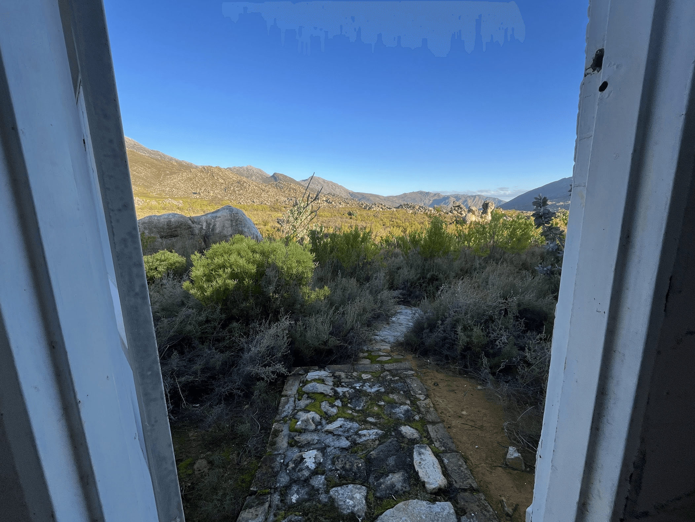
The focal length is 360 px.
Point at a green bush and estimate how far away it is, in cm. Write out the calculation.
Location: (253, 276)
Opposite edges: (190, 273), (326, 288)
Span in the image = √((326 - 190)² + (288 - 273)²) = 137 px
Actual span ≈ 182.8 cm
Depth = focal length · actual span / span in the image = 360 · 182.8 / 137 = 480.4 cm
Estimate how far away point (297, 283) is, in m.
4.975
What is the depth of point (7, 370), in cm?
171.7
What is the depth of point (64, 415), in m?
1.765
